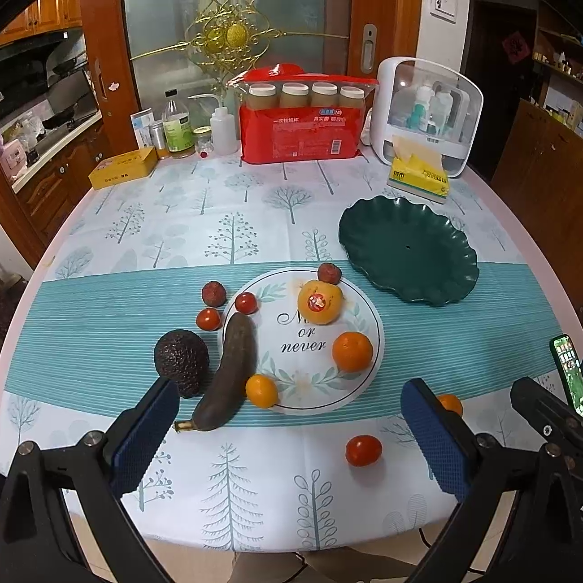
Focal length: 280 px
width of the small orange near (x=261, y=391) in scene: 0.03 m
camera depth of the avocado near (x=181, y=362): 0.25 m
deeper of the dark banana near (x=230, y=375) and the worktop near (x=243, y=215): the worktop
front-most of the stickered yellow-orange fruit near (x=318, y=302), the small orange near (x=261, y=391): the small orange
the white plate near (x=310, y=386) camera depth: 0.29 m
